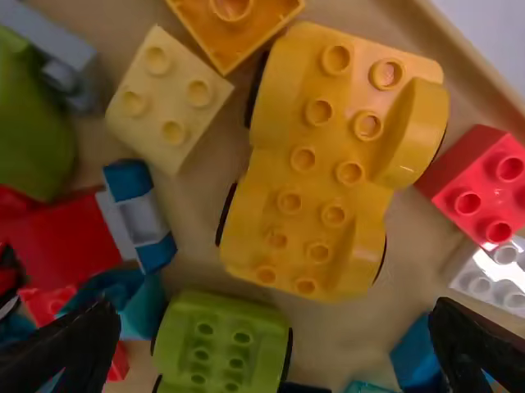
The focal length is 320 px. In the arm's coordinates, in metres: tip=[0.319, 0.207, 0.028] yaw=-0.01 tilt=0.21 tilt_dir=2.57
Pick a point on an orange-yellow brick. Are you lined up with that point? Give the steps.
Orange-yellow brick: pixel (239, 28)
Spot straight below the gripper: (284, 262)
Gap right in the image ≈ -0.014 m
Gap up in the image ≈ 0.081 m
Image right, in the arm's axes = (cos(yaw), sin(yaw)) = (cos(-0.01), sin(-0.01)) = (1.000, -0.010)
Image up, in the arm's axes = (-sin(yaw), cos(yaw)) = (0.010, 1.000)
Move = gap right × image right + gap up × image up = -0.014 × (1.000, -0.010) + 0.081 × (0.010, 1.000) = (-0.013, 0.081) m
Target = tip + move = (0.319, 0.207) + (-0.013, 0.081) = (0.306, 0.288) m
Length of the move = √((-0.013)² + 0.081²) = 0.082 m
Lined up (within 0.02 m)? 0.082 ≥ 0.02, so no
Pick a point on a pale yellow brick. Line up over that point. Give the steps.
Pale yellow brick: pixel (168, 98)
Spot straight below the gripper: (284, 262)
Gap right in the image ≈ -0.039 m
Gap up in the image ≈ 0.061 m
Image right, in the arm's axes = (cos(yaw), sin(yaw)) = (cos(-0.01), sin(-0.01)) = (1.000, -0.010)
Image up, in the arm's axes = (-sin(yaw), cos(yaw)) = (0.010, 1.000)
Move = gap right × image right + gap up × image up = -0.039 × (1.000, -0.010) + 0.061 × (0.010, 1.000) = (-0.038, 0.061) m
Target = tip + move = (0.319, 0.207) + (-0.038, 0.061) = (0.281, 0.268) m
Length of the move = √((-0.038)² + 0.061²) = 0.072 m
Lined up before moving (within 0.02 m)? 0.072 ≥ 0.02, so no
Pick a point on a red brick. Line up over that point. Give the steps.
Red brick: pixel (484, 184)
Spot straight below the gripper: (284, 262)
Gap right in the image ≈ 0.068 m
Gap up in the image ≈ 0.032 m
Image right, in the arm's axes = (cos(yaw), sin(yaw)) = (cos(-0.01), sin(-0.01)) = (1.000, -0.010)
Image up, in the arm's axes = (-sin(yaw), cos(yaw)) = (0.010, 1.000)
Move = gap right × image right + gap up × image up = 0.068 × (1.000, -0.010) + 0.032 × (0.010, 1.000) = (0.068, 0.031) m
Target = tip + move = (0.319, 0.207) + (0.068, 0.031) = (0.387, 0.238) m
Length of the move = √(0.068² + 0.031²) = 0.075 m
Lined up before moving (within 0.02 m)? 0.075 ≥ 0.02, so no
